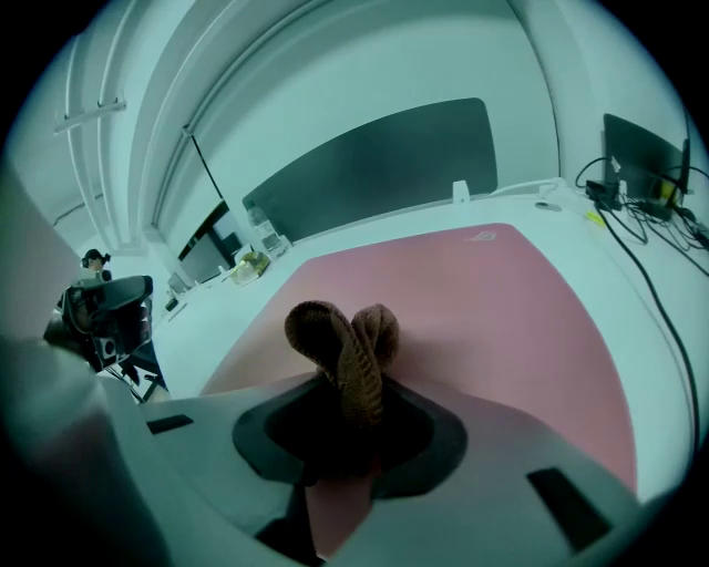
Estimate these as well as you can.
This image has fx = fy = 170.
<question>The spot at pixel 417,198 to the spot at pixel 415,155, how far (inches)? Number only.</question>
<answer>4</answer>
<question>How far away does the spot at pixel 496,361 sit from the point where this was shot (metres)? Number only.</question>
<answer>0.10</answer>
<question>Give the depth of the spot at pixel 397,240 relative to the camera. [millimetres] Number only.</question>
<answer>316</answer>
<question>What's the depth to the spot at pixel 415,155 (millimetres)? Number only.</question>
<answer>333</answer>
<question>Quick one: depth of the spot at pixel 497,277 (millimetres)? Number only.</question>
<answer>157</answer>
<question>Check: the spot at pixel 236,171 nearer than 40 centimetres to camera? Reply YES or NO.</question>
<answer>NO</answer>
